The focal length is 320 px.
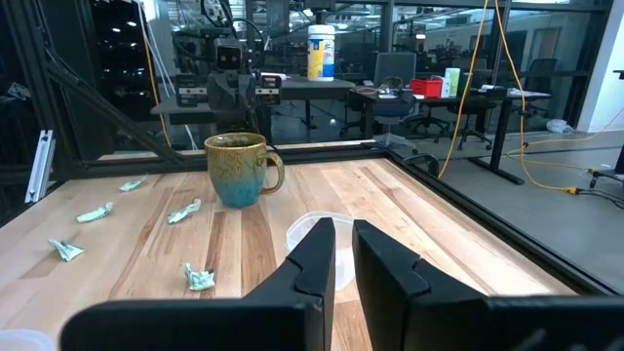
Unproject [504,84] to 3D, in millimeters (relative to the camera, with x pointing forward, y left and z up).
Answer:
(3431, -2058, 1023)

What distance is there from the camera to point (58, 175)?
659 millimetres

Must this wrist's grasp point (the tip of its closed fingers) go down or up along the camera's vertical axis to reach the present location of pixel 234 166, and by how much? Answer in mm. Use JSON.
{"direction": "up", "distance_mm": 36}

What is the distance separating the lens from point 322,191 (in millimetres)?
617

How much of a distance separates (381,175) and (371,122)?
2250mm

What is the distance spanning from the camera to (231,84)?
555mm

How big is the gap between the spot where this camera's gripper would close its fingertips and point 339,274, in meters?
0.276

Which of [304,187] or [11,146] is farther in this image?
[11,146]

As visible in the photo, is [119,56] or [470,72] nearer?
[470,72]

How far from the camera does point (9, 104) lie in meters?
0.758

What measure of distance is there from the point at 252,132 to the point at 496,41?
386.0 centimetres

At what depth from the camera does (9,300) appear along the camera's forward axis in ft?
1.109

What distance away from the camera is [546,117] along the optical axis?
168.48 inches

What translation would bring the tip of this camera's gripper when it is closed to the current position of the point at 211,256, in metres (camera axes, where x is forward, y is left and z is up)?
(0.305, 0.151, -0.086)

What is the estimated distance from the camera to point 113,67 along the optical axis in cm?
328.6

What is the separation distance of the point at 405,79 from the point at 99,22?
317.0cm

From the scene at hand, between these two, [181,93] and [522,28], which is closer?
[181,93]

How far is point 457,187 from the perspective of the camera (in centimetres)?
276.2

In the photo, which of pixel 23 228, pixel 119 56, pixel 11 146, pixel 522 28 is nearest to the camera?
pixel 23 228

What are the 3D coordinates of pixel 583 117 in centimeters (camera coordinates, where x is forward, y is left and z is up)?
(406.3, -347.4, 78.2)

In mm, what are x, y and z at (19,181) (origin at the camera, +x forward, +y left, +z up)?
(609, 585, -9)

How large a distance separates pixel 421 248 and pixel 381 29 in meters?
3.573

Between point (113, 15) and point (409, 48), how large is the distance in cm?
318.9

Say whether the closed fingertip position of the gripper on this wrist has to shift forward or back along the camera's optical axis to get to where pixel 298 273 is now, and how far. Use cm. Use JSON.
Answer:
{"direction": "back", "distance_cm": 4.2}

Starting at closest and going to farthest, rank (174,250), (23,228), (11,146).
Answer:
1. (174,250)
2. (23,228)
3. (11,146)

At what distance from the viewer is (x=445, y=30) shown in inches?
144.05

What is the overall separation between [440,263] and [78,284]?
1.435 ft
